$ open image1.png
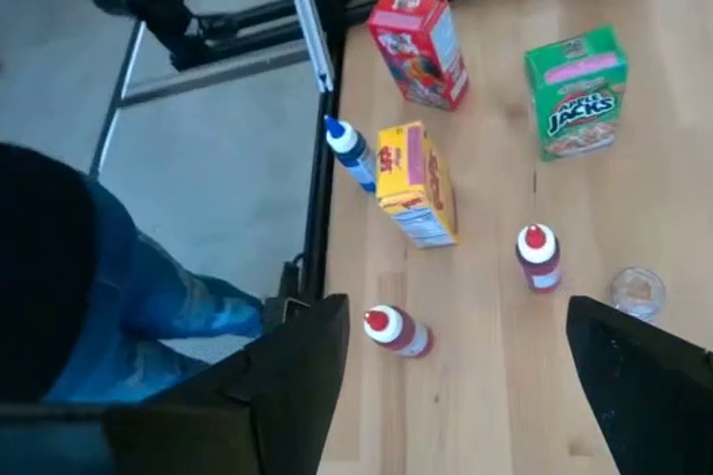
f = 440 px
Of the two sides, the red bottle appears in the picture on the right.
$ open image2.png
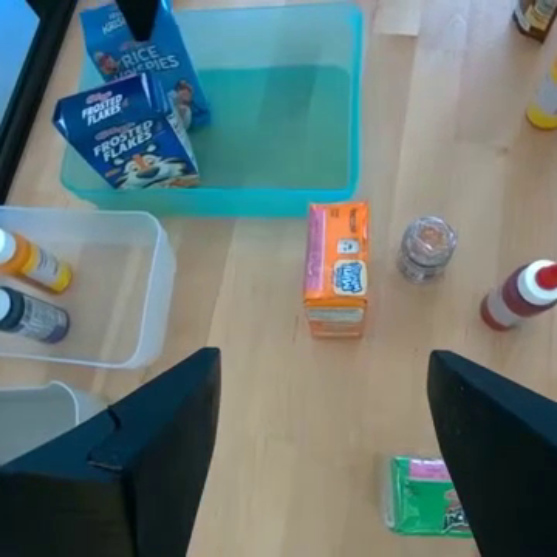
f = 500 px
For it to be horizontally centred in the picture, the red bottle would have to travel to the left.
